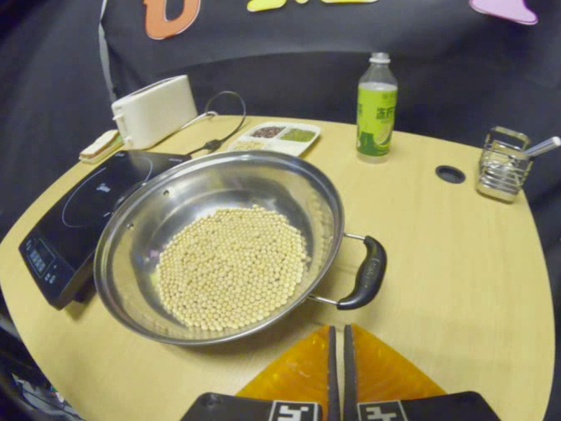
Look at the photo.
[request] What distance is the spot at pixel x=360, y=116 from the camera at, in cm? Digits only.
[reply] 40.3
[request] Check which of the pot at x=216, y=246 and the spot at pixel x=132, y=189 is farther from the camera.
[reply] spot at pixel x=132, y=189
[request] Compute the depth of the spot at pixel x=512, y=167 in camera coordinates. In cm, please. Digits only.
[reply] 28.9
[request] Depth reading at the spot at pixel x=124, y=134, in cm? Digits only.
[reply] 58.6
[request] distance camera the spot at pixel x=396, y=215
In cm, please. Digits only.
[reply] 33.7
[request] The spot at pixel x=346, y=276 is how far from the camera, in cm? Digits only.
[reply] 27.4
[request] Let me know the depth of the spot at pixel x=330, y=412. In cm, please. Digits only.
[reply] 6.4
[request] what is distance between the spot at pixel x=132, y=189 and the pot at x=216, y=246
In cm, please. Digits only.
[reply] 21.0
